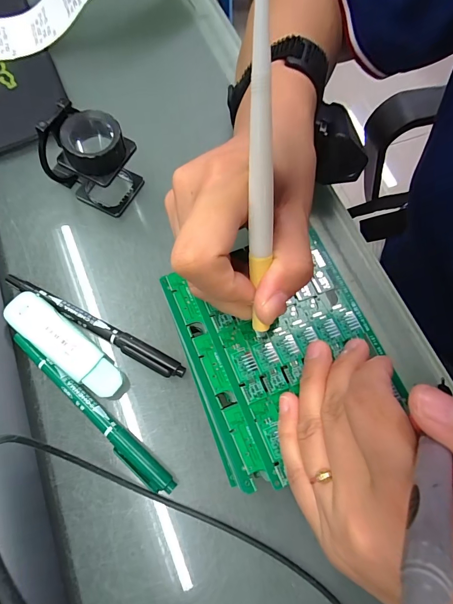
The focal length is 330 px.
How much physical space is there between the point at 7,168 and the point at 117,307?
15.6 centimetres

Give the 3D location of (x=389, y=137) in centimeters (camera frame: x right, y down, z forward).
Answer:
(23.9, -23.9, 53.2)

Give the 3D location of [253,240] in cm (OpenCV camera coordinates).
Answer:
(1.1, -2.6, 14.8)

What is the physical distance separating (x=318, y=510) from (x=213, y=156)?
6.24 inches

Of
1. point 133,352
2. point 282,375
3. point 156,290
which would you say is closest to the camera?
point 282,375

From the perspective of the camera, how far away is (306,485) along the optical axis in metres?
0.147

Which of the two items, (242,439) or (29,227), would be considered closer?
(242,439)

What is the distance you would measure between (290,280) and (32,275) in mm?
188

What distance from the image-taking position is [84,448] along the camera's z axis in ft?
0.630

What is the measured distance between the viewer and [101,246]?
0.816ft

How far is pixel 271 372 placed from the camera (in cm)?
18.3

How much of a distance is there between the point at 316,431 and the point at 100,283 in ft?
0.567

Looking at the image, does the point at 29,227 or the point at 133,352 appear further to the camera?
the point at 29,227

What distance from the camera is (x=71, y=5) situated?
31.0cm

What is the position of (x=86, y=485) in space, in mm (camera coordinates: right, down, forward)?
(-84, 110, 185)

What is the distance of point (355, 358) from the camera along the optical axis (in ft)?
0.563

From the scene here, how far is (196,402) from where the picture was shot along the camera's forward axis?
20.7 cm

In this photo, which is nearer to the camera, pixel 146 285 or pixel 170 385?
pixel 170 385

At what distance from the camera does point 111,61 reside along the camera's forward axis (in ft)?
1.071

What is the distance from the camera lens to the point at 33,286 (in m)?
0.222

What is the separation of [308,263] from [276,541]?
0.507 feet

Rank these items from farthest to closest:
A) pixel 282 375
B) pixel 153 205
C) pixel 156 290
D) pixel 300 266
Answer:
pixel 153 205 > pixel 156 290 > pixel 282 375 > pixel 300 266

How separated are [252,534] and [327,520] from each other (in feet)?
0.222
